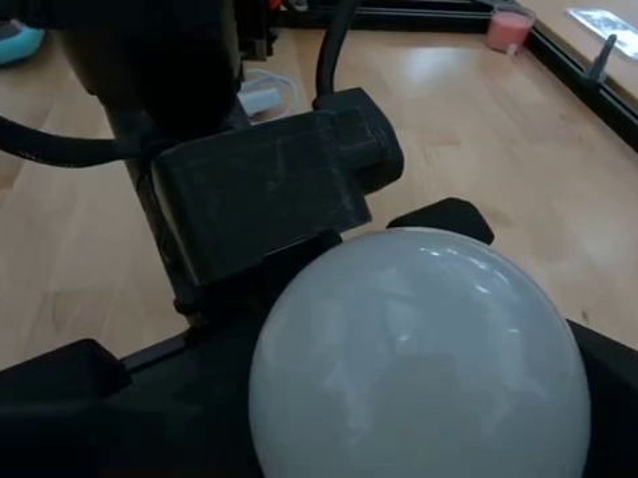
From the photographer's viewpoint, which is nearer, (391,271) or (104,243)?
(391,271)

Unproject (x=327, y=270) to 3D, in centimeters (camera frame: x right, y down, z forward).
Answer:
(0.2, 0.5, 7.6)

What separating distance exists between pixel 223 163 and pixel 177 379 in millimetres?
53

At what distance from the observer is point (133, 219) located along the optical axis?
297 mm

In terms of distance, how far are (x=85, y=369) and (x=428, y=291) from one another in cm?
10.5

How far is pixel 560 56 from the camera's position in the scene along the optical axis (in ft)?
1.546

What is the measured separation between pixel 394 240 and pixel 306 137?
0.045m

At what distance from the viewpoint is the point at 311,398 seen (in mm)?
65

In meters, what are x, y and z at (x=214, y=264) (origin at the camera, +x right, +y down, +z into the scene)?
(-0.023, 0.006, 0.100)

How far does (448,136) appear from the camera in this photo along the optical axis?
1.256 ft

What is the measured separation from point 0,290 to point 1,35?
0.290 m

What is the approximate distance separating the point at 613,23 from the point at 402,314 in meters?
0.772

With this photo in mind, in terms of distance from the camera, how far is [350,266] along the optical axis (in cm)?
7.5

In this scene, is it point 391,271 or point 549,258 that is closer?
point 391,271

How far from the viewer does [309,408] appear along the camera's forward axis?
0.213ft

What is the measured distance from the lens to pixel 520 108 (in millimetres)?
425

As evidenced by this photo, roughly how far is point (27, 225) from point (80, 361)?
206 millimetres

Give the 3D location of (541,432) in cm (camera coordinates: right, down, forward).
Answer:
(3.3, 2.9, 6.1)

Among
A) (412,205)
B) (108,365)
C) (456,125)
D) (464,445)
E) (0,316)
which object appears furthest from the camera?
(456,125)

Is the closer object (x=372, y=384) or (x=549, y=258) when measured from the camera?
(x=372, y=384)

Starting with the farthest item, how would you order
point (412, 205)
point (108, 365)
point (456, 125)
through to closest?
point (456, 125)
point (412, 205)
point (108, 365)

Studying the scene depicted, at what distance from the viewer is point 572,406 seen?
0.209 ft

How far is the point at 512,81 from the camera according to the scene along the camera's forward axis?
1.522 feet
